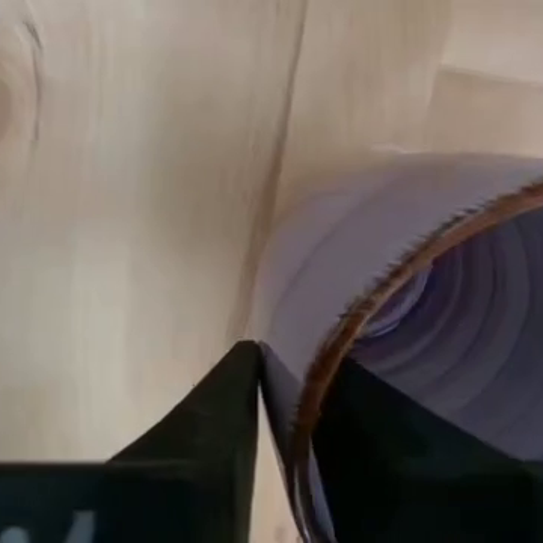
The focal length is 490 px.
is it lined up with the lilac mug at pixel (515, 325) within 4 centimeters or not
no
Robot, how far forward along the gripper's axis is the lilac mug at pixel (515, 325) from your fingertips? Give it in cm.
2.6 centimeters
